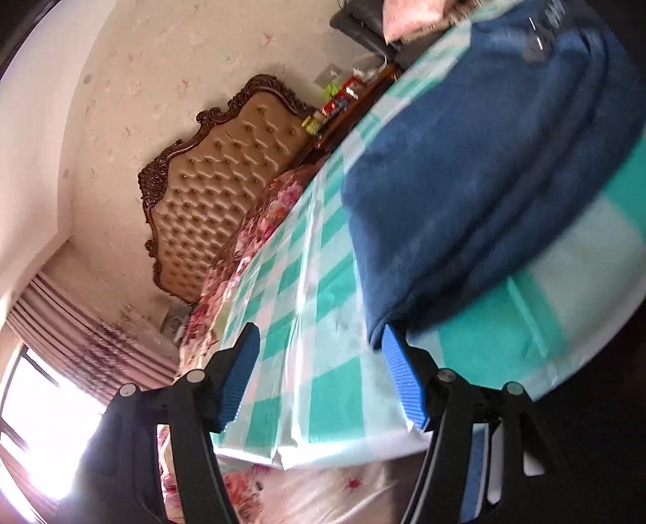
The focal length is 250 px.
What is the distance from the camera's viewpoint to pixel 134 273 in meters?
2.03

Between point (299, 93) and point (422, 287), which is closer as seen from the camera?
point (422, 287)

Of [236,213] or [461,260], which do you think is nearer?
[461,260]

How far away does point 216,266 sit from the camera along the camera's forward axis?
1647 millimetres

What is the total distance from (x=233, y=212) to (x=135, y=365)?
5.516ft

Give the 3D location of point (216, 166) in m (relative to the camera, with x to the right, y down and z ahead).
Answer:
(-0.715, -0.675, 1.465)

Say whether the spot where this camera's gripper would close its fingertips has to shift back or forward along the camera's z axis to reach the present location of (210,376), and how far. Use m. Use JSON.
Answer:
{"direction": "back", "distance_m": 0.055}

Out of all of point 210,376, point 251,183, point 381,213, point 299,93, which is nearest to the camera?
point 210,376

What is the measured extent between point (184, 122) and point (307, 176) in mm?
1070

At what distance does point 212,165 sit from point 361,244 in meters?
1.65

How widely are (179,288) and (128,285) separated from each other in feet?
2.52

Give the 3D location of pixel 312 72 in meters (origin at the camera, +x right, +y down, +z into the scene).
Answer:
(-0.063, -1.191, 1.186)

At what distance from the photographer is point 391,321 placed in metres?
0.12

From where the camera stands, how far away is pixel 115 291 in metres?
2.12

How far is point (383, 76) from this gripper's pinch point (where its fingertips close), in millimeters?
1209

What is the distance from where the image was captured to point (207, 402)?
0.07 m

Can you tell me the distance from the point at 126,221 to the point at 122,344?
1.15 metres

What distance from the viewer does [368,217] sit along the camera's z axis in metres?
0.17

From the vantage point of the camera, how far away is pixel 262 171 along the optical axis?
4.924ft

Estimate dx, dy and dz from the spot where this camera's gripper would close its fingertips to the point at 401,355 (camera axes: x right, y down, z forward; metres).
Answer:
(0.032, 0.001, -0.039)

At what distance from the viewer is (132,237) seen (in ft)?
5.95

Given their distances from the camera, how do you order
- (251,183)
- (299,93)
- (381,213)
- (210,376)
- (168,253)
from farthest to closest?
(168,253)
(251,183)
(299,93)
(381,213)
(210,376)

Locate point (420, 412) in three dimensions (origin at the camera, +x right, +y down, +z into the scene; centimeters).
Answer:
(3.1, 4.7, 6.5)

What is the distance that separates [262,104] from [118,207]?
1.61 m

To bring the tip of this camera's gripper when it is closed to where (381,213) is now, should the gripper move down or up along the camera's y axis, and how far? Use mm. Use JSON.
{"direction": "up", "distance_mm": 71}

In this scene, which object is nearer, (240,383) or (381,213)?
(240,383)

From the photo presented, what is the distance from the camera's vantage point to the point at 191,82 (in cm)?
115.9
